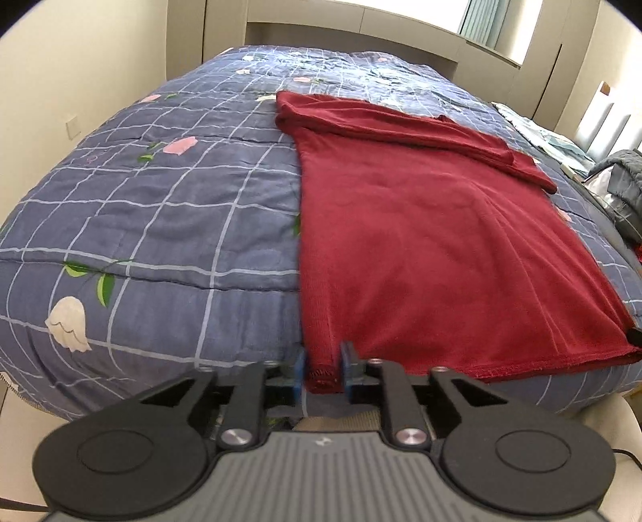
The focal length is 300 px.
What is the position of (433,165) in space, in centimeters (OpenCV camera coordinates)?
(14.3, -14.9, 35.6)

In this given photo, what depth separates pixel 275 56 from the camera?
33.13 inches

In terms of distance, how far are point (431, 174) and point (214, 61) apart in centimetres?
87.0

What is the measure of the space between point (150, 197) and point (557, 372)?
39.1 centimetres

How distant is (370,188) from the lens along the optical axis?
0.956 ft

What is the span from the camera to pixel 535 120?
1.65 meters

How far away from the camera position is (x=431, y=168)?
348 mm

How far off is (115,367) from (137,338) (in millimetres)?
29

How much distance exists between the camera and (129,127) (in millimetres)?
341

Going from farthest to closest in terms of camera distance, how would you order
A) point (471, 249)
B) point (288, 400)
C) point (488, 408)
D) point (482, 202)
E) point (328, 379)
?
point (482, 202) > point (471, 249) > point (328, 379) > point (288, 400) > point (488, 408)

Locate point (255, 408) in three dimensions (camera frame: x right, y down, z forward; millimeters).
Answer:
(-18, 34, 71)

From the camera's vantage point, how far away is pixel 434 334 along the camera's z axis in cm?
18.5

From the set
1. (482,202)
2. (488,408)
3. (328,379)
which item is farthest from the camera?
(482,202)

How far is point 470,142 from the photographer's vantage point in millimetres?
428

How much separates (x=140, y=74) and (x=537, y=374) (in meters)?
2.02

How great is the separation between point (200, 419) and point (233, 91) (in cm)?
60.3

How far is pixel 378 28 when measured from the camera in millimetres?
1336

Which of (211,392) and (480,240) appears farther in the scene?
(480,240)

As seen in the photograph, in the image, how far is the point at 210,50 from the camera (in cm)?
139.7

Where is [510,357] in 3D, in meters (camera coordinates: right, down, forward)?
(0.133, 0.056, 0.178)

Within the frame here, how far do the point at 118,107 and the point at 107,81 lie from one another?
17.9 cm

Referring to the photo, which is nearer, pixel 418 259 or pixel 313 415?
pixel 313 415

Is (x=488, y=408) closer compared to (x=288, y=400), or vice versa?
(x=488, y=408)
